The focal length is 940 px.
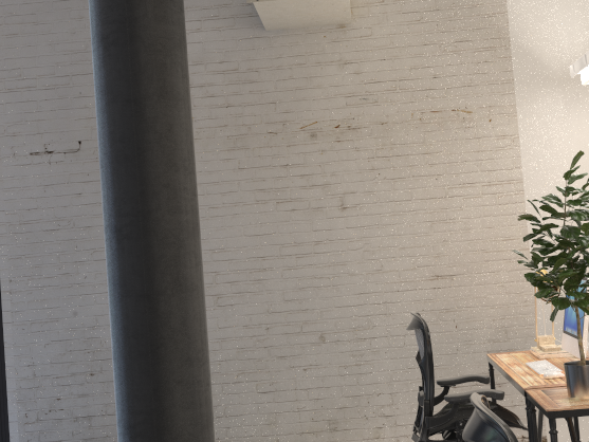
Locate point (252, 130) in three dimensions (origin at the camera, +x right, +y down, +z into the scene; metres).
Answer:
(-0.29, -0.62, 6.45)

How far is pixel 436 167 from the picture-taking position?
635 centimetres

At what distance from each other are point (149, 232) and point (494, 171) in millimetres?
2514

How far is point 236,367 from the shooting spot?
6.42m

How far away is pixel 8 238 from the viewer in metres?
6.56

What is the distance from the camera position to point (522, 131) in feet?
20.7

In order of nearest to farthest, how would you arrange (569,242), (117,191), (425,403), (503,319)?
1. (569,242)
2. (425,403)
3. (117,191)
4. (503,319)

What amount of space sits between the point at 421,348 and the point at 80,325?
267 cm

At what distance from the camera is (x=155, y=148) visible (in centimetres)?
507

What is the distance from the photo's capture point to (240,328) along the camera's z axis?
21.1 ft

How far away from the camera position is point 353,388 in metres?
6.36

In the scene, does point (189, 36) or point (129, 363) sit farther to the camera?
point (189, 36)

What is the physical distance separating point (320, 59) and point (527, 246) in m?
1.90

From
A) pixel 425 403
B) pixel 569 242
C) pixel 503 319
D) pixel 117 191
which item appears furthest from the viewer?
pixel 503 319

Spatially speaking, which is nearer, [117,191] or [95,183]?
[117,191]

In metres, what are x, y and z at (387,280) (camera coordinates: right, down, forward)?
(0.63, 0.41, 6.36)

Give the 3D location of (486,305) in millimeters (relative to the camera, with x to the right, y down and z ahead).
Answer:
(1301, 568, 6303)

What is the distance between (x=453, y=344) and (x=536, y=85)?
1.85 m

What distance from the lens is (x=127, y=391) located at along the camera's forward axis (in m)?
5.07

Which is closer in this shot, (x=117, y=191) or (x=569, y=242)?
(x=569, y=242)

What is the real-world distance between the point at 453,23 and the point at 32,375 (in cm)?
375

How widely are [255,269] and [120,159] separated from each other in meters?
1.64

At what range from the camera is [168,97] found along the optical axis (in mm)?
5122
